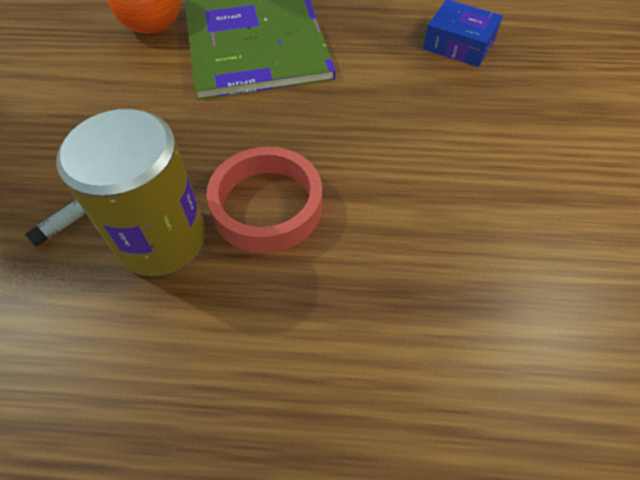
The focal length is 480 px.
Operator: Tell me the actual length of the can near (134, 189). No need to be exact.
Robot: Looks like 12cm.
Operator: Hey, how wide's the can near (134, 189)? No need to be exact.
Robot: 7cm
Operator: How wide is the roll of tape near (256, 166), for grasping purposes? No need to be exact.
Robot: About 9cm, judging by the image.
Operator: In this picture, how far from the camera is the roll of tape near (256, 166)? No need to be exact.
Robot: Roughly 43cm.
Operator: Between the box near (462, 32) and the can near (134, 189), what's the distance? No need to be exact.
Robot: 38cm
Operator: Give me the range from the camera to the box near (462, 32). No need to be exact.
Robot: I'd estimate 50cm.
